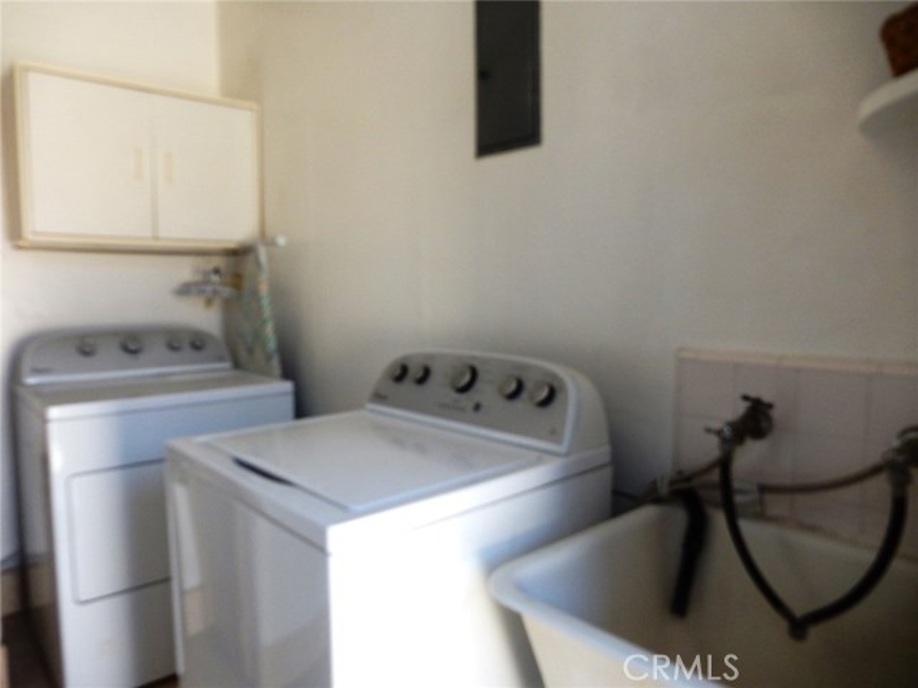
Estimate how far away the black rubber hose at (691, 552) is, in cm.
116.8
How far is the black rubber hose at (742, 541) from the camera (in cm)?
103.5
